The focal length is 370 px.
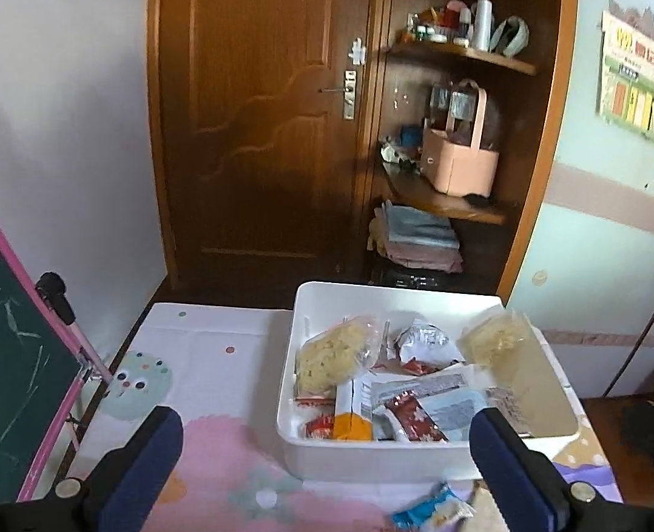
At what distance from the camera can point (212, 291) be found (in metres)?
1.74

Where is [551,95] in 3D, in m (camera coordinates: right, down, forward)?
(0.518, -0.413, 0.691)

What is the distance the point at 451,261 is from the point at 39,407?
3.974 ft

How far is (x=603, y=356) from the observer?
1126 millimetres

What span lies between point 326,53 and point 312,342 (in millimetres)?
1207

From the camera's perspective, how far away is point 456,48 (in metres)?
0.73

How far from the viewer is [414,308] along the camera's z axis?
0.50 metres

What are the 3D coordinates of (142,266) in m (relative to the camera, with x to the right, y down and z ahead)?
(-0.777, -0.014, 1.448)

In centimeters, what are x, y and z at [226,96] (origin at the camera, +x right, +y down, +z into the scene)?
(-38.8, -67.9, 133.3)

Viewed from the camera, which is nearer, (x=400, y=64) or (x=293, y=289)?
(x=400, y=64)

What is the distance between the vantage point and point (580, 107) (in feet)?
2.33

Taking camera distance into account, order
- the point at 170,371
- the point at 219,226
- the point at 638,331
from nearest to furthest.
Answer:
the point at 170,371 → the point at 638,331 → the point at 219,226

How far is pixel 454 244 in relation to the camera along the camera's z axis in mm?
1258

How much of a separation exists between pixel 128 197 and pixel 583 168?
150.2cm

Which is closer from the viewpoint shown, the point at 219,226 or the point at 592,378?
the point at 592,378

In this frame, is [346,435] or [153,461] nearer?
[153,461]

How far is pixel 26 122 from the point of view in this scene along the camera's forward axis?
2.161ft

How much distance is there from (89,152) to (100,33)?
16.22 inches

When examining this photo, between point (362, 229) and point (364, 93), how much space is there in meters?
0.58

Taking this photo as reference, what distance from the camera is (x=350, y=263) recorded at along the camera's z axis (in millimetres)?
1671

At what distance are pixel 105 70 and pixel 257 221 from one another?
0.90 meters

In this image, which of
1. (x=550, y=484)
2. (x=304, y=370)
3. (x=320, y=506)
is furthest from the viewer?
(x=304, y=370)

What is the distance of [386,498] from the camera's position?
320 millimetres
